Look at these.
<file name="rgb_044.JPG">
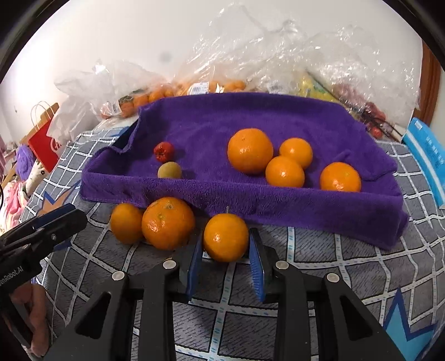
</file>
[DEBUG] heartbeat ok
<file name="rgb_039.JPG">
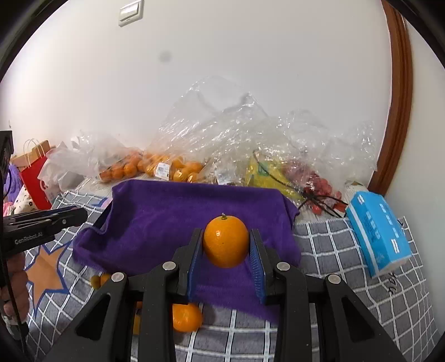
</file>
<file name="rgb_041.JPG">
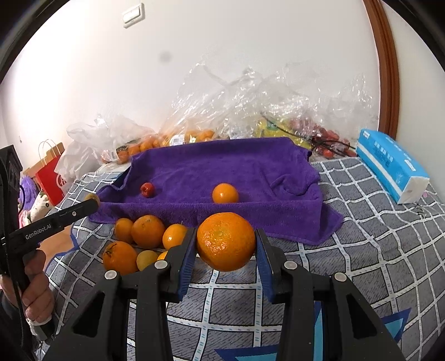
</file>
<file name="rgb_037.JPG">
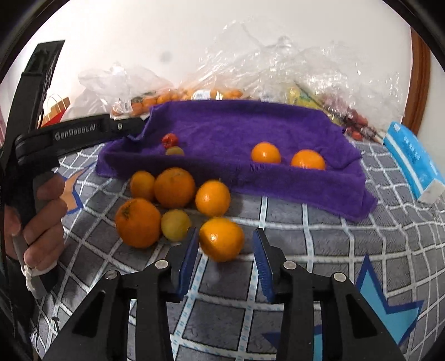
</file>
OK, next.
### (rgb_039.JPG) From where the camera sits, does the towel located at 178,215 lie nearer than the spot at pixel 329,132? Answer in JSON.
{"estimate": true}

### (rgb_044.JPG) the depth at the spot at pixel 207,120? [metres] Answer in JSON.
{"estimate_m": 0.256}

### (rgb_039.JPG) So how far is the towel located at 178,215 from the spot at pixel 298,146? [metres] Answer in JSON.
{"estimate_m": 0.250}

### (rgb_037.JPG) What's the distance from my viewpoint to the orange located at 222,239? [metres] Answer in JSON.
{"estimate_m": 0.112}

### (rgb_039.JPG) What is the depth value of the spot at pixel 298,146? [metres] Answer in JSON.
{"estimate_m": 0.274}

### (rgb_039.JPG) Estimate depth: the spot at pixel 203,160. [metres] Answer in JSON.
{"estimate_m": 0.407}

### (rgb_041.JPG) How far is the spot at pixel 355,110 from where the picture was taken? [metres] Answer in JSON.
{"estimate_m": 0.309}

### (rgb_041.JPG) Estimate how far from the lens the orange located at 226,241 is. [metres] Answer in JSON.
{"estimate_m": 0.100}

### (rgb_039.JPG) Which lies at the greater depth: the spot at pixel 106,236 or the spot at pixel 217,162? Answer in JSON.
{"estimate": "spot at pixel 217,162"}

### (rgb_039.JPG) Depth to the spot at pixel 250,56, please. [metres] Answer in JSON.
{"estimate_m": 0.330}

